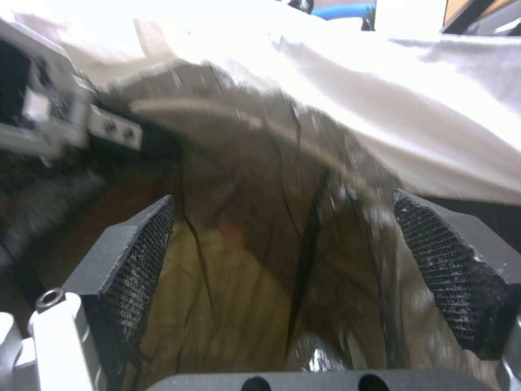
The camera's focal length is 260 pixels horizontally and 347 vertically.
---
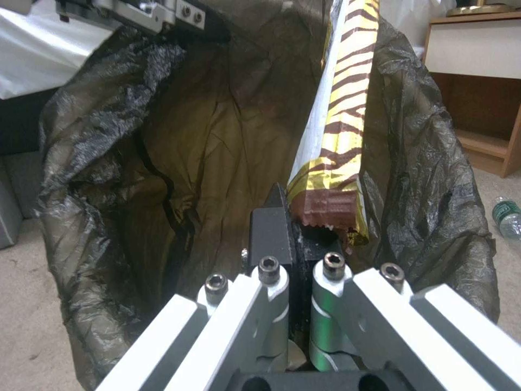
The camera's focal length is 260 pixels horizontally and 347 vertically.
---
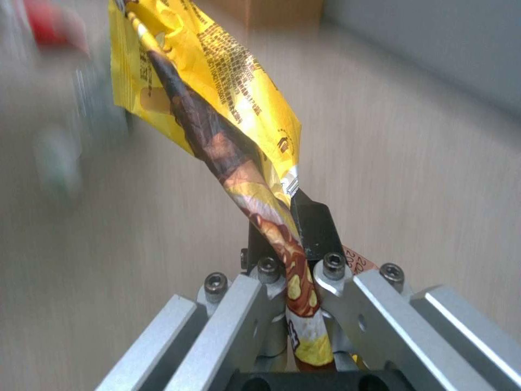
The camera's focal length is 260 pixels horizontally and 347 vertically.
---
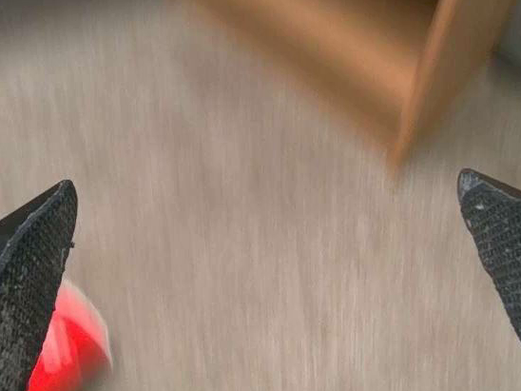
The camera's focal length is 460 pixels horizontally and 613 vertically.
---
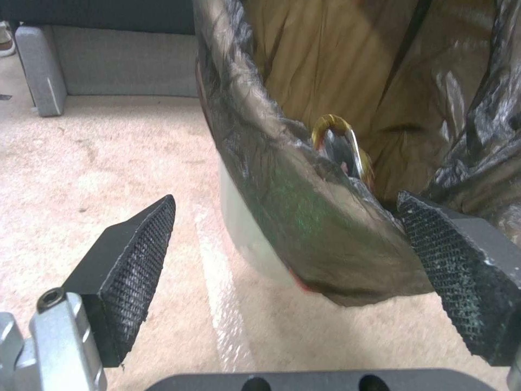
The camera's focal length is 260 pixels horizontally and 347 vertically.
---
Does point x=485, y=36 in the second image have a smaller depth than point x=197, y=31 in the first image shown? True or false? false
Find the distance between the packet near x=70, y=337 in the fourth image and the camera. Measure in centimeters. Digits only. 29
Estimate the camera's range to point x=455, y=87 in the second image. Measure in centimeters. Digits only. 117
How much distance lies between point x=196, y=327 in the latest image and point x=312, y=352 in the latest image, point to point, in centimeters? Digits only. 16
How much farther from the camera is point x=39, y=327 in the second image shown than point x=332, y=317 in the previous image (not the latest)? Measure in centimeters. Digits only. 19
